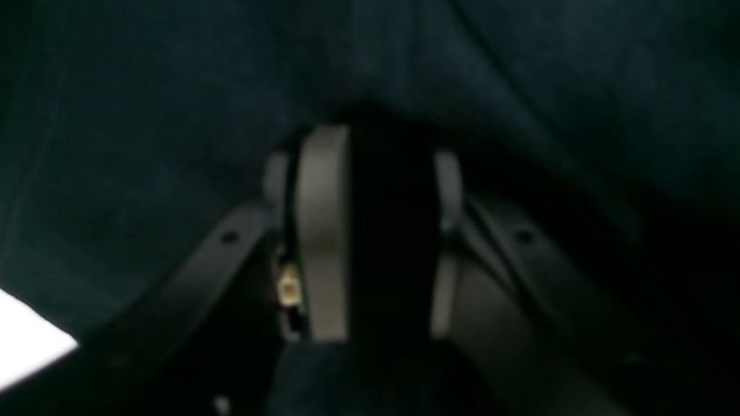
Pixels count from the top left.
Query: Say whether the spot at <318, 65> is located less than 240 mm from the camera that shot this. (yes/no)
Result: yes
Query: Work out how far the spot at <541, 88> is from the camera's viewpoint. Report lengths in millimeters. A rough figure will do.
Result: approximately 93 mm
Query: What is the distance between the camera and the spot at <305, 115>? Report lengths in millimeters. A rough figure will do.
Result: approximately 113 mm
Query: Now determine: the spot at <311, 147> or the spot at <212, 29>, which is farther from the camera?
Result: the spot at <212, 29>
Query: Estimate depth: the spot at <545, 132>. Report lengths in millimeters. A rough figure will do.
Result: approximately 95 mm
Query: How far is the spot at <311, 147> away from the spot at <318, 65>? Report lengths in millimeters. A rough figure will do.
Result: approximately 25 mm
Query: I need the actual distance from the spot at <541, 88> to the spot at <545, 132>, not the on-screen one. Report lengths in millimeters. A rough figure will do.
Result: approximately 8 mm
